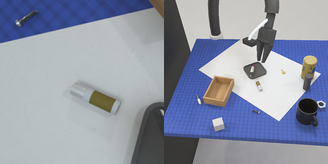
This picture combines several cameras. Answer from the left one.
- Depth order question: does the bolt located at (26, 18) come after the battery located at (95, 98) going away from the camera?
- Yes.
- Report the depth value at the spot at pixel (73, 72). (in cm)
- It's about 25.6 cm away.
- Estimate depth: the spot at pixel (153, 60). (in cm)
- About 22.1 cm from the camera.
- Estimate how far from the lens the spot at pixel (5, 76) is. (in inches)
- 11.5 in.
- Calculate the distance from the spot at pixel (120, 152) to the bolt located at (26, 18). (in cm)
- I get 23.1 cm.
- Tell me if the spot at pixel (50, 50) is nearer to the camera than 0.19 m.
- No.
